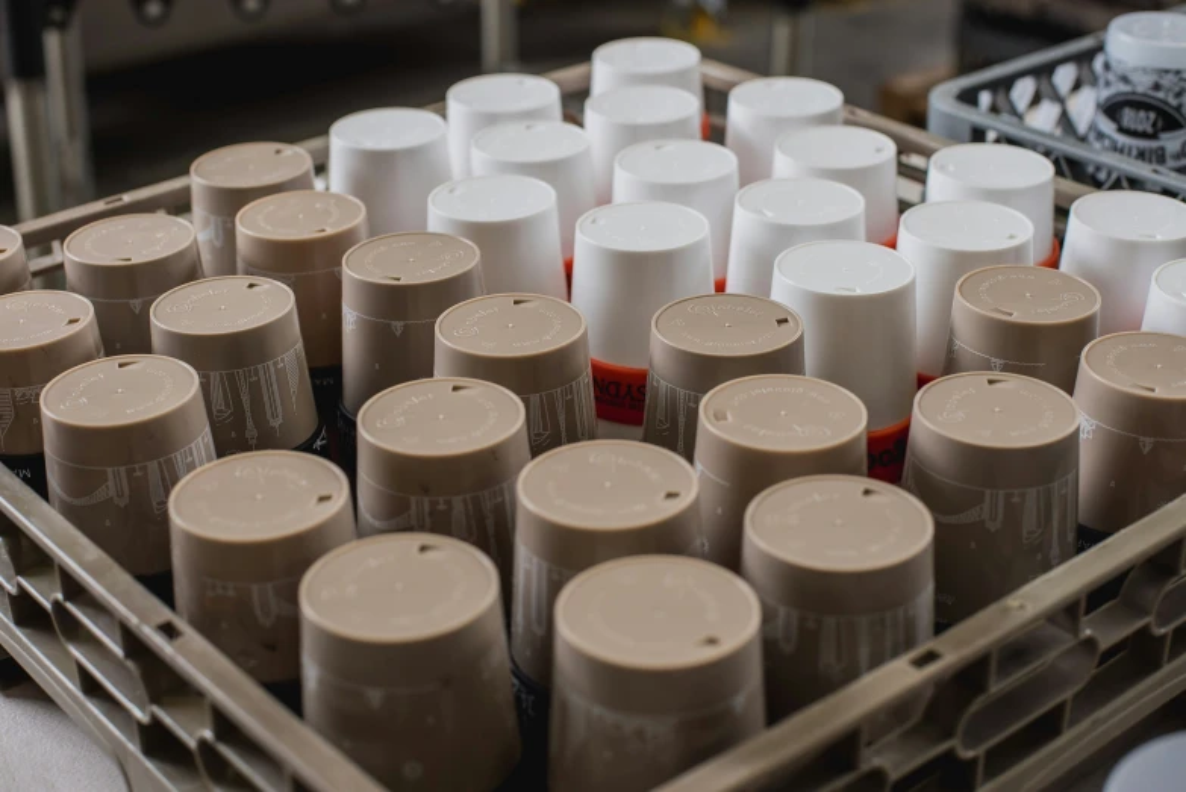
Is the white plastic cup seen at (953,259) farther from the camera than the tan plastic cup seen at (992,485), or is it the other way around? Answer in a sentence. The white plastic cup is farther.
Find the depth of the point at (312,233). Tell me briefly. About 0.962m from the camera.
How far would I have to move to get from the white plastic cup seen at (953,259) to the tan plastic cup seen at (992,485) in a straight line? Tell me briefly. Just about 0.178m.
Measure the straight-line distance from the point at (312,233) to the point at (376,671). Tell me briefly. Approximately 0.321m.
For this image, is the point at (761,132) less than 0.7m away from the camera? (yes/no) No
